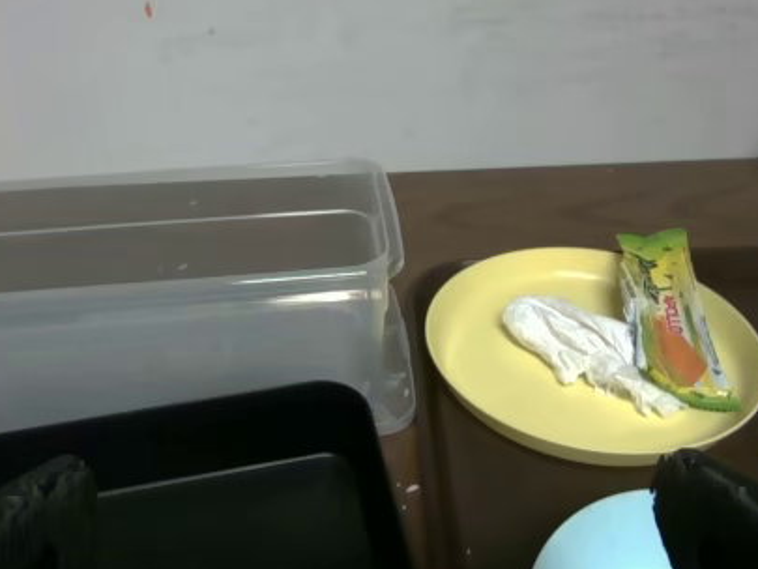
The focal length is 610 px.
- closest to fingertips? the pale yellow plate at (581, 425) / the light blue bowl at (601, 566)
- The light blue bowl
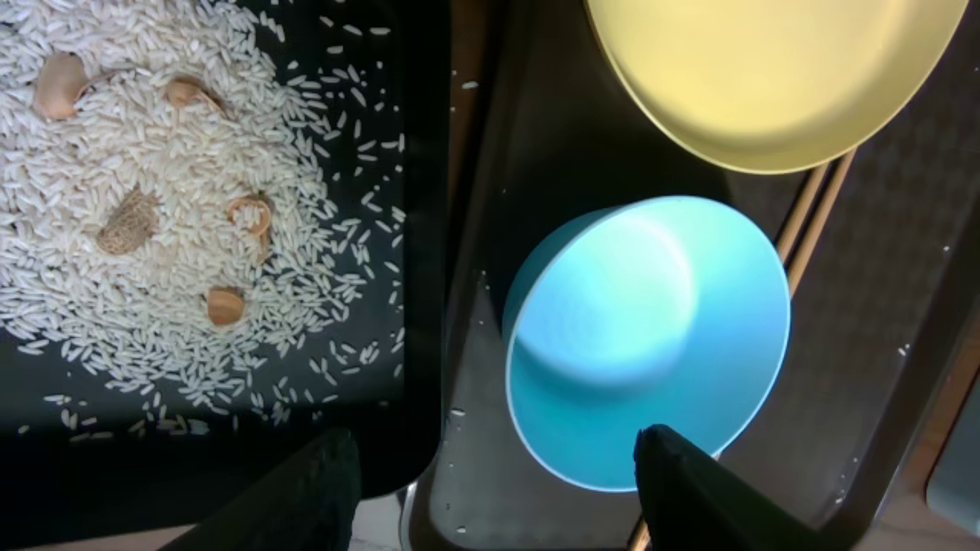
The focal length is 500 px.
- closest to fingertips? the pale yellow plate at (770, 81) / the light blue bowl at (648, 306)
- The light blue bowl
